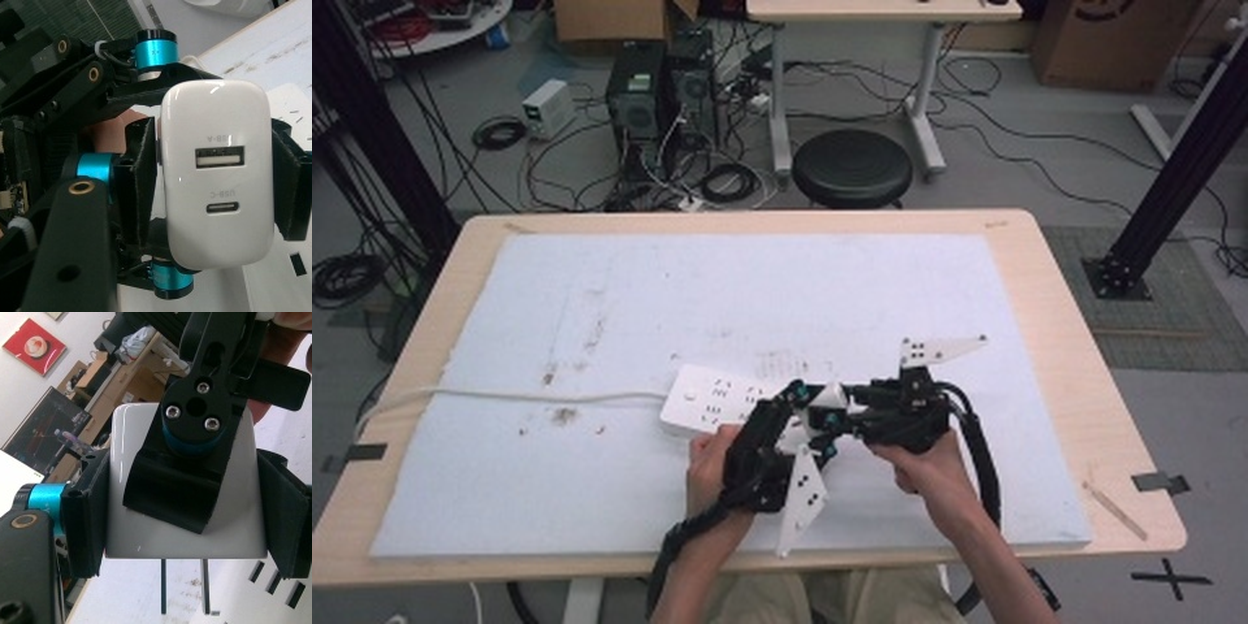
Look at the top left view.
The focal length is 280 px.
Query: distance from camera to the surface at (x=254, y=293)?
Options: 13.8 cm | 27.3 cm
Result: 13.8 cm
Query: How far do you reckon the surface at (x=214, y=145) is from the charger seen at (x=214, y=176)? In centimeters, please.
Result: 0.9 cm
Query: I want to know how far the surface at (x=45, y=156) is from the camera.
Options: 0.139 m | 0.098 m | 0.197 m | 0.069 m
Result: 0.139 m
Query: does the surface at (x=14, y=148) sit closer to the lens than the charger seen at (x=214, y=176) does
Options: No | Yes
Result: No
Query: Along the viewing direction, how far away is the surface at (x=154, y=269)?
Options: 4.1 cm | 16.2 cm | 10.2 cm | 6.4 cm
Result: 10.2 cm
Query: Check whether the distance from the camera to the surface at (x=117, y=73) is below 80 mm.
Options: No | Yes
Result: No
